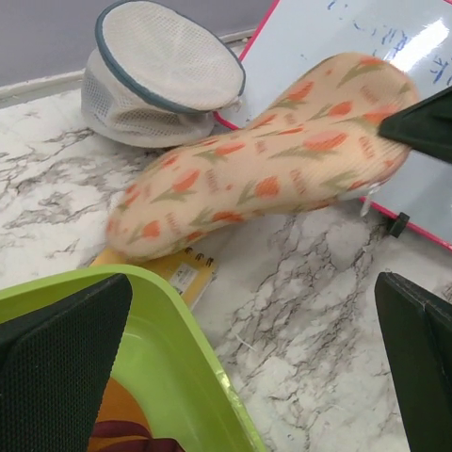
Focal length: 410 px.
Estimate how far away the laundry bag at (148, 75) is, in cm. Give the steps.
True span ~ 15.6 cm
Endpoints: (88, 61), (238, 96)
Span in the image = sqrt((238 - 88)**2 + (96 - 61)**2) = 154 px
Distance = focal length * true span / span in the image = 410 * 15.6 / 154 = 41.5 cm
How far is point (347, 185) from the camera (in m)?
0.28
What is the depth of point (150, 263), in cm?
41.4
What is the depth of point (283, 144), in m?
0.30
